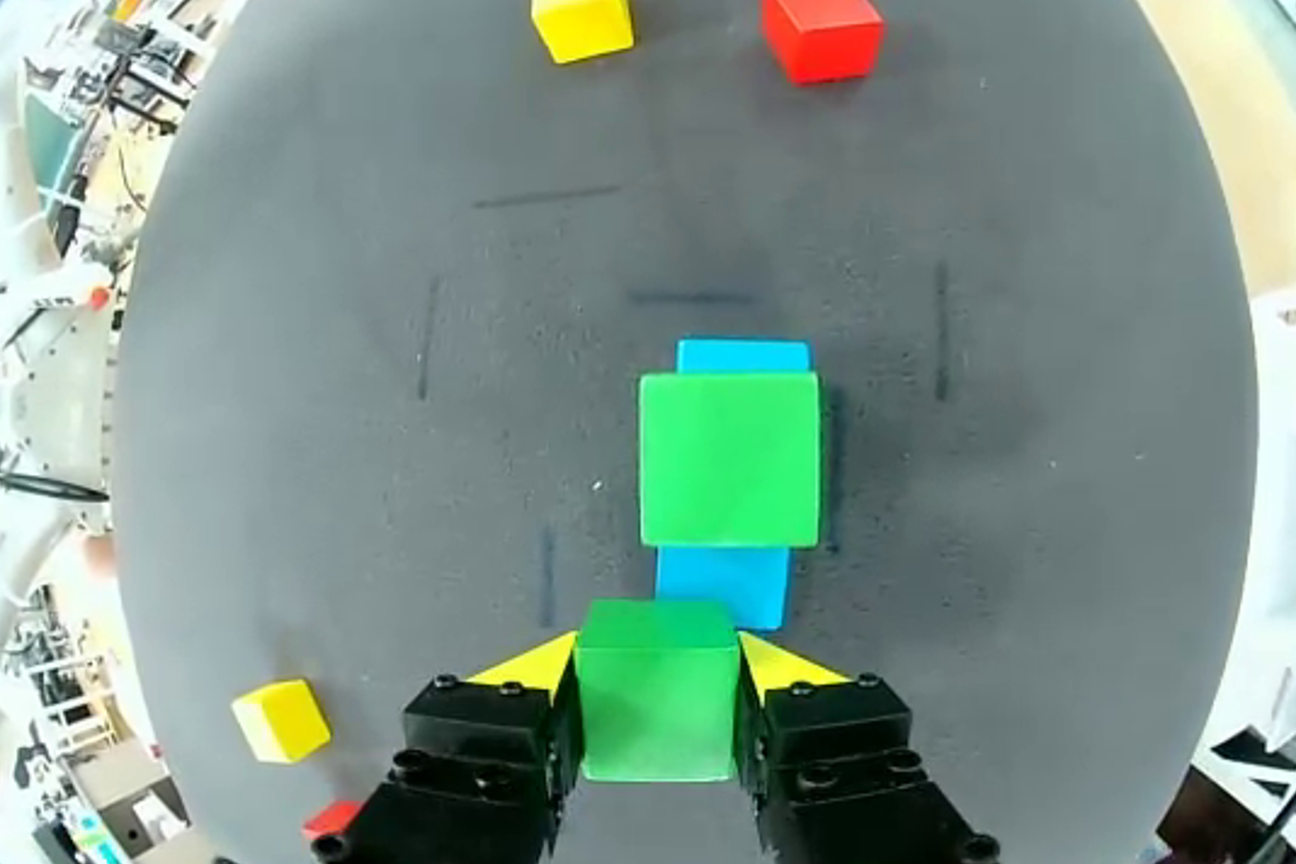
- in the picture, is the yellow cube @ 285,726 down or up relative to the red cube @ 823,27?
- down
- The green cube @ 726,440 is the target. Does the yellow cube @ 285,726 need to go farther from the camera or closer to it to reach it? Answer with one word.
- closer
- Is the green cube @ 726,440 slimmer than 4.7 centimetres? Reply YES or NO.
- YES
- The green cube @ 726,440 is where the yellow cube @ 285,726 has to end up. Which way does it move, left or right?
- right
